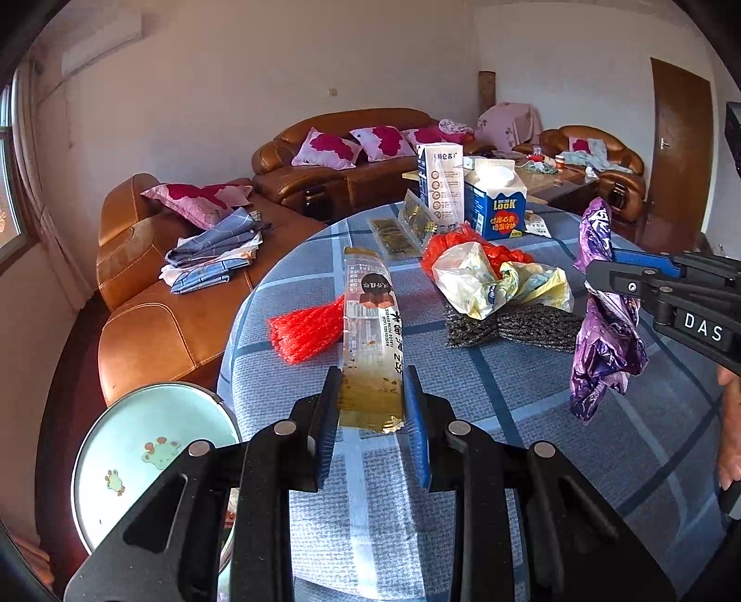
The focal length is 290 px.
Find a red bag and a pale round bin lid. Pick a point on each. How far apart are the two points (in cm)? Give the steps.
Red bag: at (302, 333), depth ≈ 21.2 cm
Pale round bin lid: at (153, 423), depth ≈ 23.0 cm
Difference across the image ≈ 22.3 cm
Depth difference = 23.0 - 21.2 = 1.8 cm
Total distance = √(difference across the image² + depth difference²) = √(22.3² + 1.8²) = 22.4 cm
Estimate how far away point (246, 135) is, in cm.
202.0
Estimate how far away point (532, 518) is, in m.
0.048
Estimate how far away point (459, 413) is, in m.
0.175
